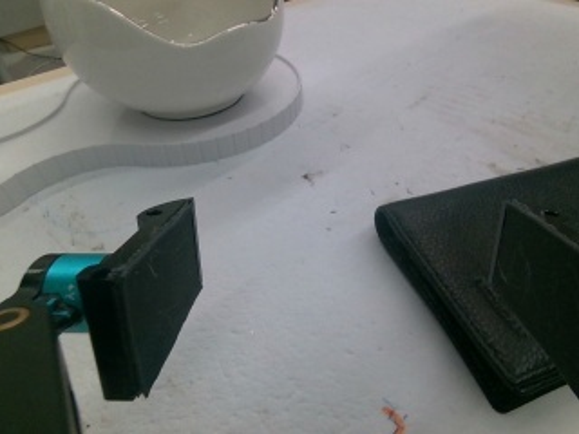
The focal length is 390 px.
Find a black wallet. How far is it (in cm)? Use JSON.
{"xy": [485, 239], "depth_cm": 16.7}
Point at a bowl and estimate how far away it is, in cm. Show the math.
Pixel: (170, 56)
Opposite edges: (64, 59), (272, 59)
Apparent size = 272 - 64 = 208 px
Actual size: about 11.5 cm
Depth = focal length * actual size / apparent size = 390 * 11.5 / 208 = 21.6 cm
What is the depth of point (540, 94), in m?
0.311
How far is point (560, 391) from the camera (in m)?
0.136
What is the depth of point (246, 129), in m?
0.244
